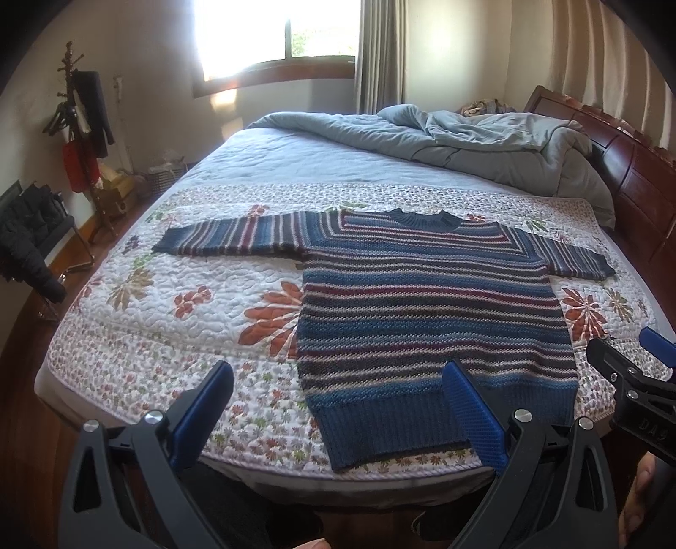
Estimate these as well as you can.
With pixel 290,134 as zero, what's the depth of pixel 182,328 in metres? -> -0.86
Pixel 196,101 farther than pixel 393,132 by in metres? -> 0.56
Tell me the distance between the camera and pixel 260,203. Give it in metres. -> 0.69
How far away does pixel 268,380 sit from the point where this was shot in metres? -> 0.33
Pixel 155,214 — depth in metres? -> 0.67
